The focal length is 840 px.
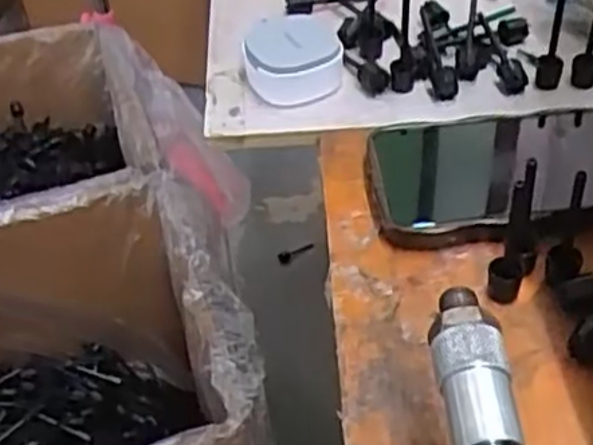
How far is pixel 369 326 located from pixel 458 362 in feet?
0.34

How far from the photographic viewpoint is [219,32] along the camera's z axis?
1.785 feet

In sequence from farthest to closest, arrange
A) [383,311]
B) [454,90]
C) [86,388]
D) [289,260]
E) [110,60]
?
[289,260]
[110,60]
[86,388]
[454,90]
[383,311]

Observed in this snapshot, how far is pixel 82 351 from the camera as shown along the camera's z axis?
3.086 ft

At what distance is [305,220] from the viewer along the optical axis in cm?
147.5

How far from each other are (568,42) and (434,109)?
96 millimetres

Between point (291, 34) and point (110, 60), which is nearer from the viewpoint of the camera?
point (291, 34)

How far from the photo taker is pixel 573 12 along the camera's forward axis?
49.6 centimetres

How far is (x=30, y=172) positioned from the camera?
39.91 inches

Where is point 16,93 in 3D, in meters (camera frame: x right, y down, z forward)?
(-0.371, -0.172, 1.120)

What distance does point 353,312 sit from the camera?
375 millimetres

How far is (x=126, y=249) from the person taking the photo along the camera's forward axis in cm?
87.4

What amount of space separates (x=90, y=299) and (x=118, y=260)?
6.1 centimetres

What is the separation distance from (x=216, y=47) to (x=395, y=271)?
0.23 m

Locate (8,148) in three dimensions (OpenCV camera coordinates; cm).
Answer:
(-35.9, -9.3, 105.8)

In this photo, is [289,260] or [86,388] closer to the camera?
[86,388]

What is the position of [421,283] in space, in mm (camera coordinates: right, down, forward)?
(57, 28, 381)

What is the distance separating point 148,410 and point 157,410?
1.7 centimetres

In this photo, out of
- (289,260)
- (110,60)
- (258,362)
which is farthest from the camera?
(289,260)

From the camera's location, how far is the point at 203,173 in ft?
3.46

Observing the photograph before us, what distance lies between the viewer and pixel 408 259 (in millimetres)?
393

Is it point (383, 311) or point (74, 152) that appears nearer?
point (383, 311)

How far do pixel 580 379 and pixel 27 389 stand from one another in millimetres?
706
